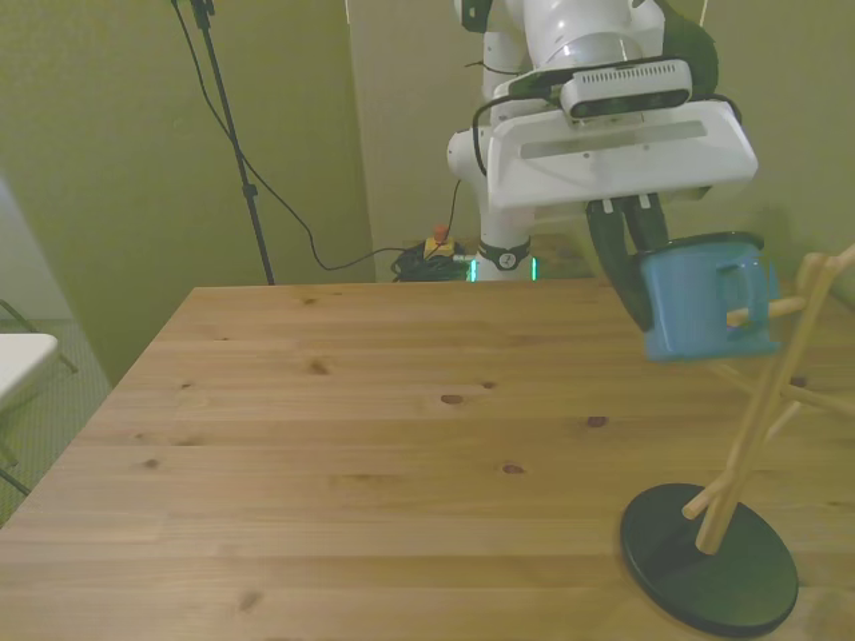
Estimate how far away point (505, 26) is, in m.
0.82
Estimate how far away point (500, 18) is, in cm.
80.2
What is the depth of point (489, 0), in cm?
78.2
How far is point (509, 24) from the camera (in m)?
0.81
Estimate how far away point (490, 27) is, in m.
0.82
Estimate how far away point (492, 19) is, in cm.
80.5
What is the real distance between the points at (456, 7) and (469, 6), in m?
0.04
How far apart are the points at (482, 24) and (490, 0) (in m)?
0.04
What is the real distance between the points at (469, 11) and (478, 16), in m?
0.02
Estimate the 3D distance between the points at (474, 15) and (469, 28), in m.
0.03
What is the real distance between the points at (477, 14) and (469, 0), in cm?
2.2
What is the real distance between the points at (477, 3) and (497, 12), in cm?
3.5
